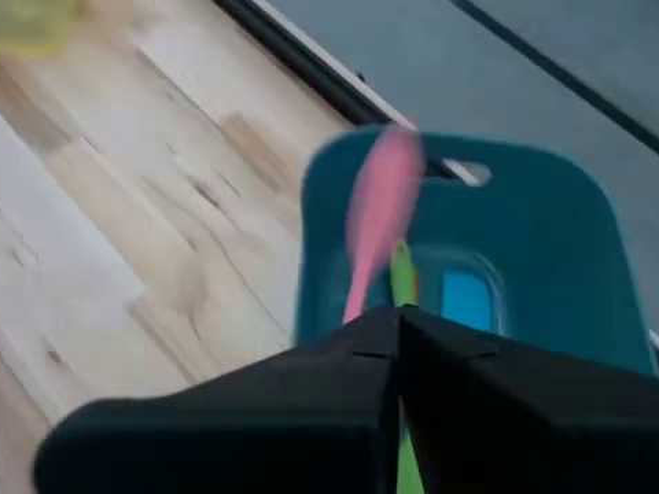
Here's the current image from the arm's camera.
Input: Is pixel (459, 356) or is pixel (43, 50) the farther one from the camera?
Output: pixel (43, 50)
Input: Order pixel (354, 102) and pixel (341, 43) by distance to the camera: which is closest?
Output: pixel (354, 102)
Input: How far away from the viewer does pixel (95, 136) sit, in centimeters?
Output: 38.7 cm
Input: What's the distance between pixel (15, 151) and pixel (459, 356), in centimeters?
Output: 42.2 cm
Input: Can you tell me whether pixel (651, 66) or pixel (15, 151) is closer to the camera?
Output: pixel (15, 151)
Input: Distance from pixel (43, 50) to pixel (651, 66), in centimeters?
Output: 215.4 cm
